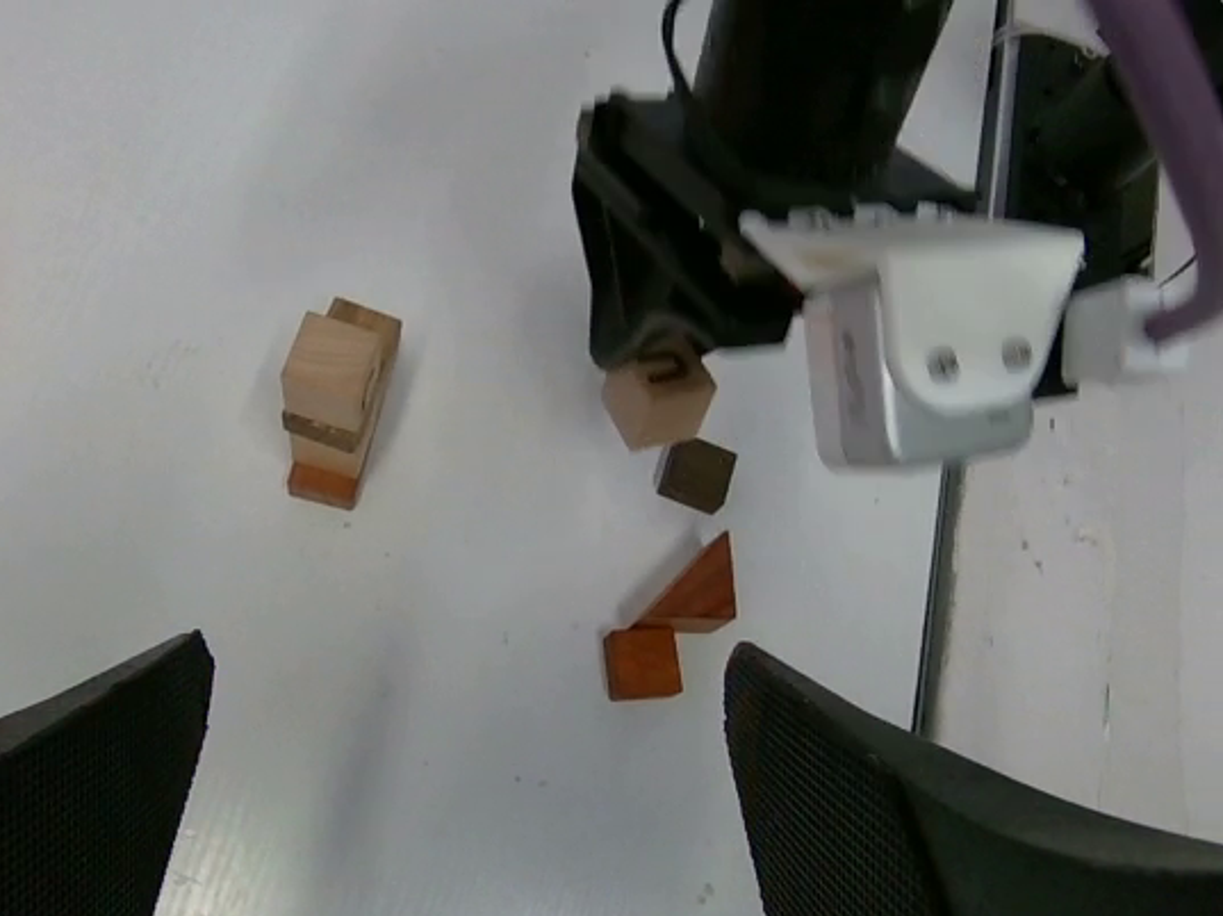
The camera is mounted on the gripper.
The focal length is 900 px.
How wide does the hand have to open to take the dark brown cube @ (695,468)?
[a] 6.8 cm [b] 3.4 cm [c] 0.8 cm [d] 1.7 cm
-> [b]
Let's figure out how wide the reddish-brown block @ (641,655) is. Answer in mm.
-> 31 mm
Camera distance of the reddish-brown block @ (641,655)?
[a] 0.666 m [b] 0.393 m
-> [b]
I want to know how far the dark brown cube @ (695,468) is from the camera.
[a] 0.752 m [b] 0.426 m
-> [b]
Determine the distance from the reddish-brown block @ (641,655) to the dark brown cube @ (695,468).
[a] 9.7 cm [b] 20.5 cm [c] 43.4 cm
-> [a]
